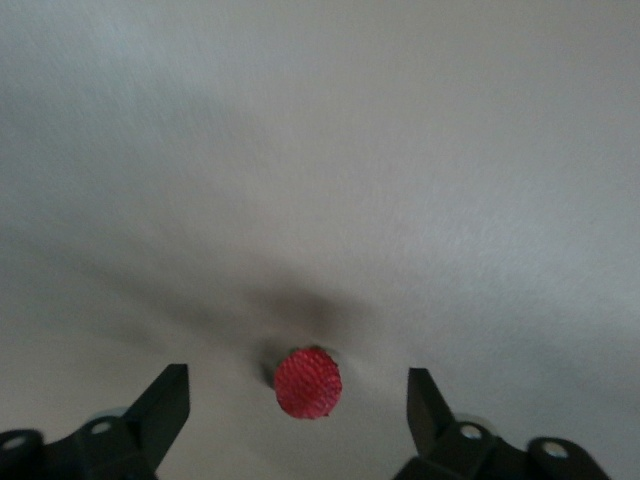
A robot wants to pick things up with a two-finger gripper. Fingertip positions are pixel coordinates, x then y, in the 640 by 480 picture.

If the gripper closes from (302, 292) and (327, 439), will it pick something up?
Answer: Yes

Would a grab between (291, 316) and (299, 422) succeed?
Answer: Yes

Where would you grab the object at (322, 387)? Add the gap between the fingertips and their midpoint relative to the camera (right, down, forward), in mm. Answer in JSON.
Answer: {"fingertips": [[251, 372], [362, 367]], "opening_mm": 51, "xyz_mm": [-7, 58, 180]}

